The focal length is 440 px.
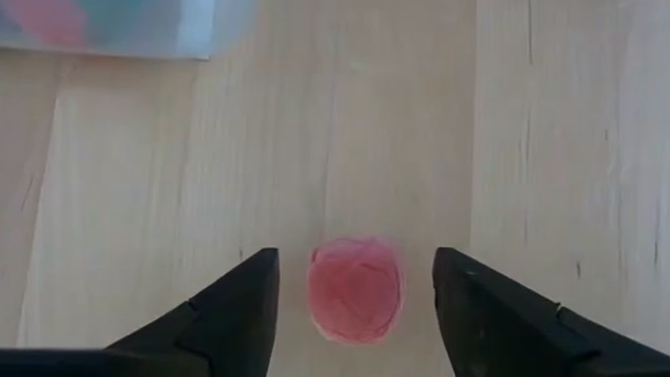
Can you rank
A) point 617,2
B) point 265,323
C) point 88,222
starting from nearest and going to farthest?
point 265,323 → point 88,222 → point 617,2

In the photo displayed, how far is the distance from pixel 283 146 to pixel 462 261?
0.069 m

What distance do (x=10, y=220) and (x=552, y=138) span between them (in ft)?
0.577

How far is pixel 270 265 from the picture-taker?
3.86 inches

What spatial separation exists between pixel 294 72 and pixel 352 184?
0.043 metres

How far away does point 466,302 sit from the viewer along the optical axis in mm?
79

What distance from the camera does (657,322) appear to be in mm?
137

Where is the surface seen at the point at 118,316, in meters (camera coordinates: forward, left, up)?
(0.129, 0.066, -0.039)

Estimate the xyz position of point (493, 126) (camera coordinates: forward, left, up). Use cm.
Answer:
(14.6, -5.1, 2.0)

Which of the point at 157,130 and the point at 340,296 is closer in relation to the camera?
the point at 340,296

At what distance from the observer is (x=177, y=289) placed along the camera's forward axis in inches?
5.16

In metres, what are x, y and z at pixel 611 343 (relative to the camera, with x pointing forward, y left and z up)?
(0.063, -0.038, -0.022)

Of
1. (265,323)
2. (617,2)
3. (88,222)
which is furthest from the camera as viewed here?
(617,2)

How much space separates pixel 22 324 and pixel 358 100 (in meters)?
0.126

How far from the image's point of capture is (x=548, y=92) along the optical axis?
0.487ft

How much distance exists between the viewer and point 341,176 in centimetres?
14.0

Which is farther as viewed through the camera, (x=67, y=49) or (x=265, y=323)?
(x=67, y=49)

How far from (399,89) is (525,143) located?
0.145 ft

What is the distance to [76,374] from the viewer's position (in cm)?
3.4

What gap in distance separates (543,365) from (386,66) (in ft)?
0.354

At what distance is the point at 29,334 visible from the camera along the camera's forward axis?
4.96 inches

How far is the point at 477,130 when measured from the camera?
145 mm
